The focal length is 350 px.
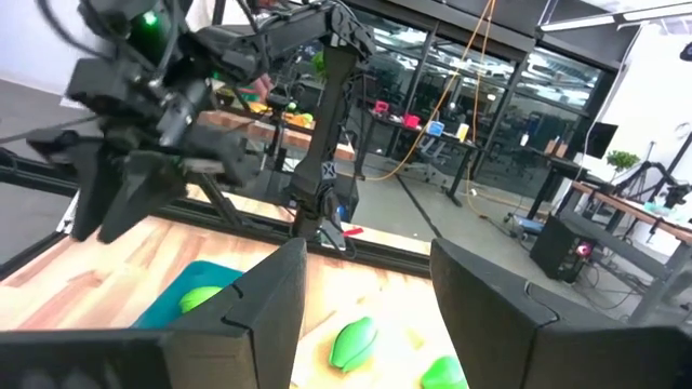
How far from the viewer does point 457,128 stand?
14.816 feet

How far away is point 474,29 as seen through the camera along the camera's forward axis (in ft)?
13.81

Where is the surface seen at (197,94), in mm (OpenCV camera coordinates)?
(-149, -100, 355)

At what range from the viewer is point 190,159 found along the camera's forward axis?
30.3 cm

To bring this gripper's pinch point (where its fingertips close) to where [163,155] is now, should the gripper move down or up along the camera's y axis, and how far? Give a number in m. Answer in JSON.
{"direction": "up", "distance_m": 0.051}

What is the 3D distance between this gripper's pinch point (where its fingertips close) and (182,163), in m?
0.25

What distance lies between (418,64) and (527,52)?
1.36m

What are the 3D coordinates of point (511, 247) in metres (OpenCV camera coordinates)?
(1.726, 0.565, 3.622)

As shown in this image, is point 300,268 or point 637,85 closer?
point 300,268

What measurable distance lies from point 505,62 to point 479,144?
41.61 inches

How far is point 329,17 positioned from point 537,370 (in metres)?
0.52

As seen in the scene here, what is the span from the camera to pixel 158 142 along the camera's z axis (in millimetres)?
305

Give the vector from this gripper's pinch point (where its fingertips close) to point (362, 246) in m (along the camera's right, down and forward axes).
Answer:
(0.028, 0.096, 0.645)

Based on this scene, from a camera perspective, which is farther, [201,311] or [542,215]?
[542,215]

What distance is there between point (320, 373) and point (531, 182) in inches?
203.96

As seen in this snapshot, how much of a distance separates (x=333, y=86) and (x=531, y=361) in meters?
0.57

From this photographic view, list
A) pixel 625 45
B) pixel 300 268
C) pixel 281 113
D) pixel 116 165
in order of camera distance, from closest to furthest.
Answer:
pixel 300 268 < pixel 116 165 < pixel 281 113 < pixel 625 45

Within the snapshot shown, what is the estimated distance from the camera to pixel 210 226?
66.5 centimetres

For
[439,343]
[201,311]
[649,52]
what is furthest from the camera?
[649,52]

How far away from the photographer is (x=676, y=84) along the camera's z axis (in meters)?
3.70

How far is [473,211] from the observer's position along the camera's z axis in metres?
4.44

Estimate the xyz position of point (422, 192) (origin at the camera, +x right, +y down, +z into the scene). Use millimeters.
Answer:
(996, -4, 4537)

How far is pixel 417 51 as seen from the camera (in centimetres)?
429.8

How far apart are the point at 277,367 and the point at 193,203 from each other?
0.69m

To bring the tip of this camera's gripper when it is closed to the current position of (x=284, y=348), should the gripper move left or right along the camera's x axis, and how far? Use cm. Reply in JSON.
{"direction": "left", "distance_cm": 2.4}

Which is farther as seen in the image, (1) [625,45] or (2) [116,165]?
(1) [625,45]

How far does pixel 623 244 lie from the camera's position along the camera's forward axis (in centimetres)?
292.1
